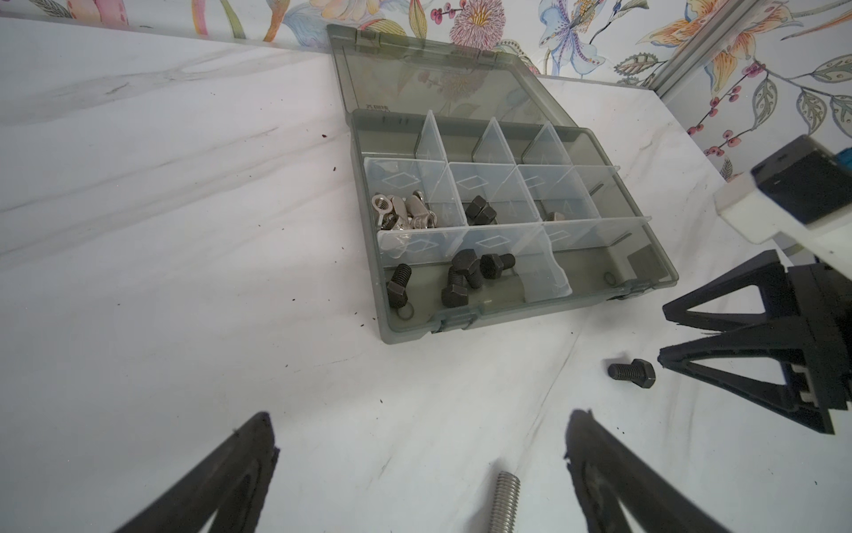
Considering only the black screw near (637, 372) and the lid near (397, 74), is the lid near (397, 74) in the background or the foreground?
the background
With a dark bar growing down from the image's top, would the lid near (397, 74) stay uncovered longer than the black screw near (637, 372)?
no
If someone said the black screw near (637, 372) is farther from the camera than the lid near (397, 74), would they be right or wrong?
wrong
If the gripper pulled the black screw near (637, 372) sideways toward itself, which way would the black screw near (637, 372) slide, left or right, from the camera's view?
left
